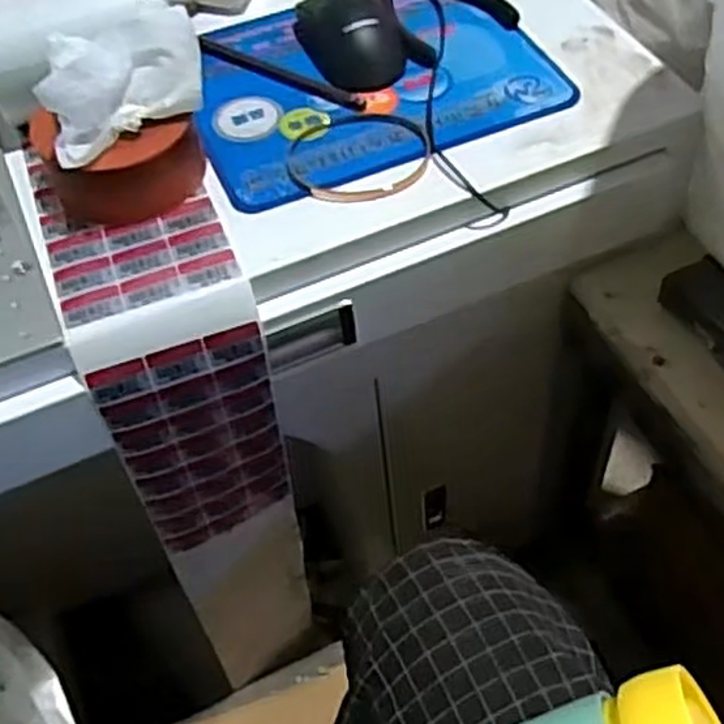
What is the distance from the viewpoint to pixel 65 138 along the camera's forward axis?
52.2cm

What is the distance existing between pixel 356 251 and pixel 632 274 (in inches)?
8.86

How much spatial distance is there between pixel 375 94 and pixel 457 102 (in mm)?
59

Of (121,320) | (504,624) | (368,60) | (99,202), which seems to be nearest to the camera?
(504,624)

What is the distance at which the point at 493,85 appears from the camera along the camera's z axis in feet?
2.026

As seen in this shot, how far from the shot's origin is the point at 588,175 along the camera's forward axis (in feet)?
1.919

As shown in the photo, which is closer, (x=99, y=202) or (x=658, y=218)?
(x=99, y=202)

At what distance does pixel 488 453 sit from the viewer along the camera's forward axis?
0.888m

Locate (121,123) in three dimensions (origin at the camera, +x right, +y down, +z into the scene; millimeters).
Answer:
(-145, -144, 541)

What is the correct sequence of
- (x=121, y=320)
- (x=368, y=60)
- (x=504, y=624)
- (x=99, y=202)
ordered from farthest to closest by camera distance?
(x=368, y=60), (x=99, y=202), (x=121, y=320), (x=504, y=624)

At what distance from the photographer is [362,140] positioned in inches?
23.20

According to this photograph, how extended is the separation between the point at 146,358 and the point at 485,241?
23.2 cm

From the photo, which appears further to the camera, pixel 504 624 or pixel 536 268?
pixel 536 268

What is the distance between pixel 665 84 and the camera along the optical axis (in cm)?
61.3

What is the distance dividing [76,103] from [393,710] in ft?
1.258

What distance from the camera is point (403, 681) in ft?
1.436

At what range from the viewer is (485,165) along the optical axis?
0.568 m

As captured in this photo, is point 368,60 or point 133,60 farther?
point 368,60

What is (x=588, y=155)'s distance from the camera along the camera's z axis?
0.577 metres

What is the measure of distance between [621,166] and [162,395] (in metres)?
0.345

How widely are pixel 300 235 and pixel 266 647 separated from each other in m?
0.539

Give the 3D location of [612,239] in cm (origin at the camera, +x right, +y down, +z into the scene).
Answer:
(18.4, -9.0, 63.0)

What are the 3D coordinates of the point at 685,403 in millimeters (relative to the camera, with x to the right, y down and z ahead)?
(223, 29, 583)
